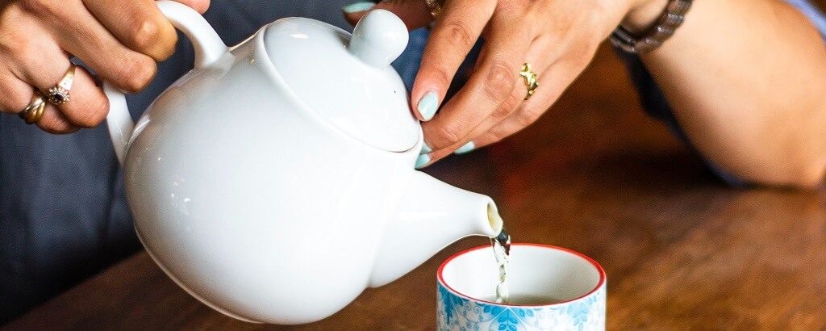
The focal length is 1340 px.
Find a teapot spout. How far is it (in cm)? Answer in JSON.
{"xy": [431, 226], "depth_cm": 61.1}
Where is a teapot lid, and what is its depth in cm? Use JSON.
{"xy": [348, 75], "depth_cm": 58.0}
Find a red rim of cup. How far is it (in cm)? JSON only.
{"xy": [525, 245], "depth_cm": 66.3}
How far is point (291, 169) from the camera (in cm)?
56.3
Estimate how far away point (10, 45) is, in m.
0.628
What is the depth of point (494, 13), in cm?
69.0
